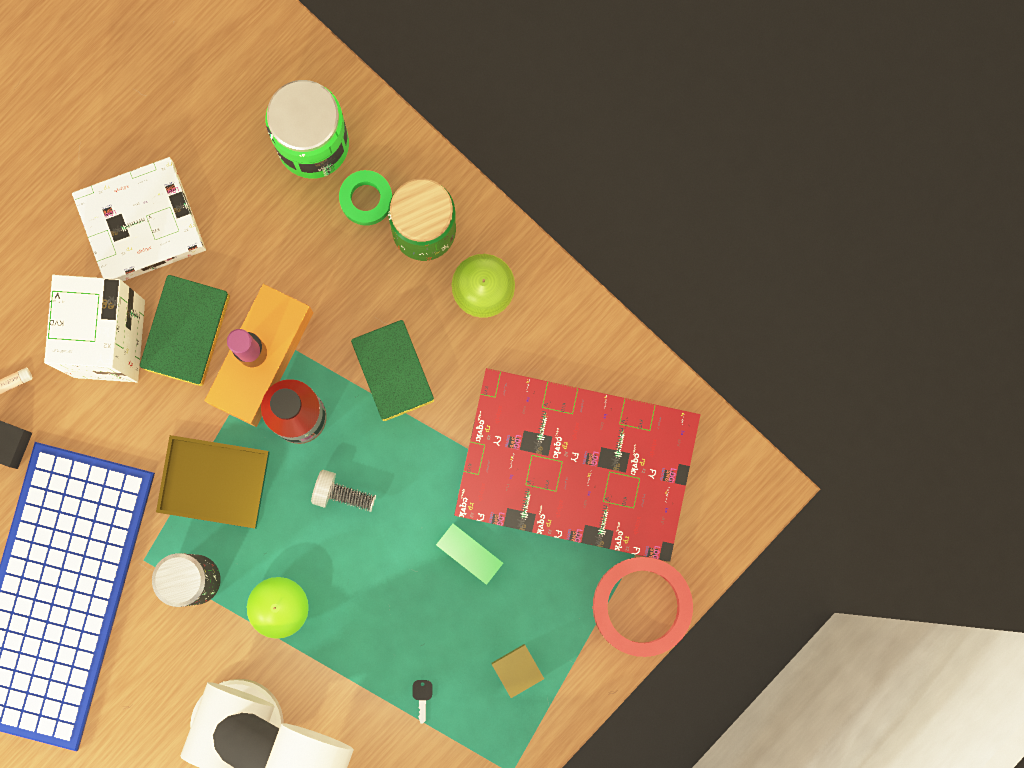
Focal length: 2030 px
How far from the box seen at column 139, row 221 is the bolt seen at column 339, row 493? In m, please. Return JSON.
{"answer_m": 0.36}
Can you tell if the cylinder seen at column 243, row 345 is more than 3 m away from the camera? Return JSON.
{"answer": false}
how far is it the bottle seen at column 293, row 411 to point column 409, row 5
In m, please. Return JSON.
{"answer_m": 1.27}
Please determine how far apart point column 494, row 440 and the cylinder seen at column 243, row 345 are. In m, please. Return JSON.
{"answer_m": 0.31}
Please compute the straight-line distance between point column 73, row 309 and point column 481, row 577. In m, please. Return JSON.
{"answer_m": 0.51}
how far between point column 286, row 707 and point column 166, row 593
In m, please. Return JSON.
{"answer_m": 0.21}
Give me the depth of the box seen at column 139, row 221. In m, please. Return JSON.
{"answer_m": 2.15}
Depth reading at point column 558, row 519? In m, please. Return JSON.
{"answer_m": 2.14}
